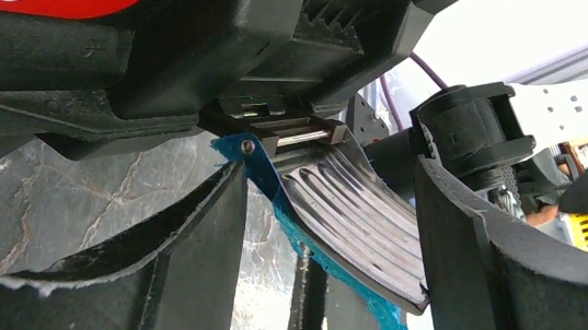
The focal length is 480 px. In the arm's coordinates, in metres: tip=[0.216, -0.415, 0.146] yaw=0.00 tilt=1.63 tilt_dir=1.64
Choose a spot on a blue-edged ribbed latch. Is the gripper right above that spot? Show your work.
Blue-edged ribbed latch: pixel (349, 224)
Going straight down, the gripper lands at: (301, 184)
Error right in the picture ≈ 0.016 m
Error up in the picture ≈ -0.009 m
Picture right, in the arm's axes = (cos(yaw), sin(yaw)) = (cos(0.00), sin(0.00)) = (1.000, 0.000)
Picture up, in the arm's axes = (-sin(yaw), cos(yaw)) = (0.000, 1.000)
Move = error right × picture right + error up × picture up = 0.016 × (1.000, 0.000) + (-0.009) × (0.000, 1.000) = (0.016, -0.009) m
New position = tip + move = (0.216, -0.415) + (0.016, -0.009) = (0.232, -0.424) m
Length of the move = √(0.016² + (-0.009)²) = 0.018 m
Lined up (within 0.02 m)? 0.018 < 0.02, so yes
